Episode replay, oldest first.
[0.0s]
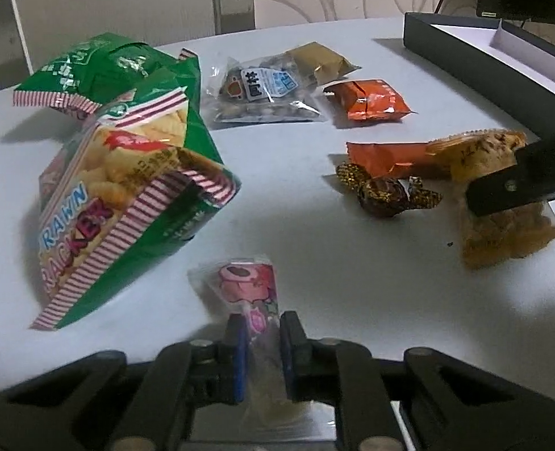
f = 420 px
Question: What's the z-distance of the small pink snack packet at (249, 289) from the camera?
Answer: 17.1 centimeters

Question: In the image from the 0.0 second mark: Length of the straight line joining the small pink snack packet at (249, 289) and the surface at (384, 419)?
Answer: 10.7 centimeters

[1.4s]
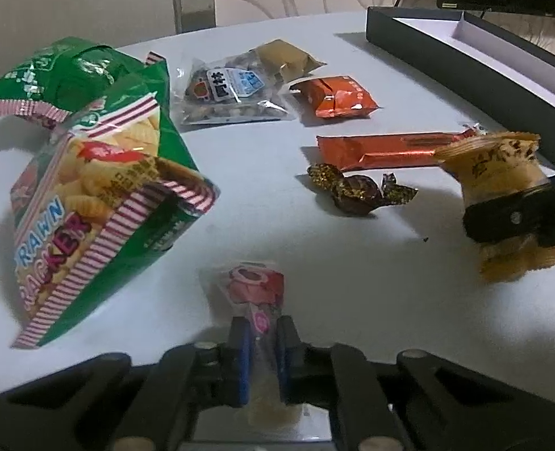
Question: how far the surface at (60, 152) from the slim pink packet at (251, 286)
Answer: 9.6 centimeters

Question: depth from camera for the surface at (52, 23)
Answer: 46.5 centimeters

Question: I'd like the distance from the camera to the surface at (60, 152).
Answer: 15.4 centimeters

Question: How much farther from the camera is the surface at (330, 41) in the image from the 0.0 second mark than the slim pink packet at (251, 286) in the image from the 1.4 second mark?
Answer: 30.9 centimeters

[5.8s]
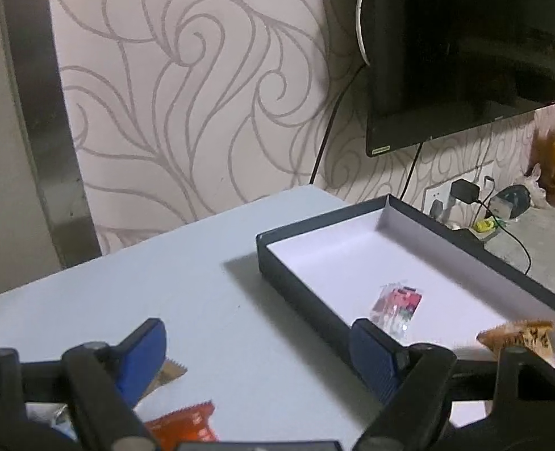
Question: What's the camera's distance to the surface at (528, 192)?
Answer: 125.1 centimeters

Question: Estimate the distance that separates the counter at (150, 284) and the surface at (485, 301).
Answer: 33.0 centimeters

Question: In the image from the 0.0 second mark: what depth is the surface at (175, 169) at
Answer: 14.4 centimeters

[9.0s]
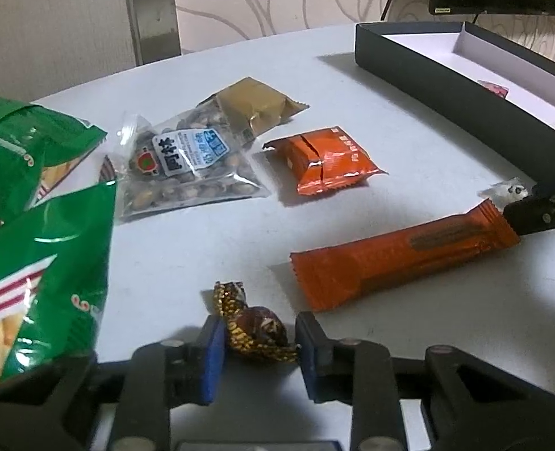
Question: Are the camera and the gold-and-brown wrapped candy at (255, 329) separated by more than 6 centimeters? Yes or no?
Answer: yes

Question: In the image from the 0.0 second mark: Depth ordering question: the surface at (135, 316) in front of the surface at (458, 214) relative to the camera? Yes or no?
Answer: yes

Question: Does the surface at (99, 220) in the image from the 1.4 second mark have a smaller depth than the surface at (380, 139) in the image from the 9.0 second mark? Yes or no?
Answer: yes

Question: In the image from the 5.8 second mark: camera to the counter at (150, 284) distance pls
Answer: 40.9 centimeters

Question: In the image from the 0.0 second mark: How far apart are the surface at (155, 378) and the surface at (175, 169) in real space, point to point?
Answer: 8.0 centimeters

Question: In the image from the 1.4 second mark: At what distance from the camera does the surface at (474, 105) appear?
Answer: 35.5 centimeters

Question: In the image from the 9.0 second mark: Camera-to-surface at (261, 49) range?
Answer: 44.7 centimeters

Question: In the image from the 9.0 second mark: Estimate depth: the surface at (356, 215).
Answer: 23.3 centimeters

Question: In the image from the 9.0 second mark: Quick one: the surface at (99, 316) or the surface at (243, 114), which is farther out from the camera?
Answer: the surface at (243, 114)

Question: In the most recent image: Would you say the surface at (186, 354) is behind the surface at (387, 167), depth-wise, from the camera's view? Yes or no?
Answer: no

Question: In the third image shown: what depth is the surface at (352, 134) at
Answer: 77.2 centimeters

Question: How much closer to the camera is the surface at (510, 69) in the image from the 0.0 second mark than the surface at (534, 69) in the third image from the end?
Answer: 11.0 centimeters

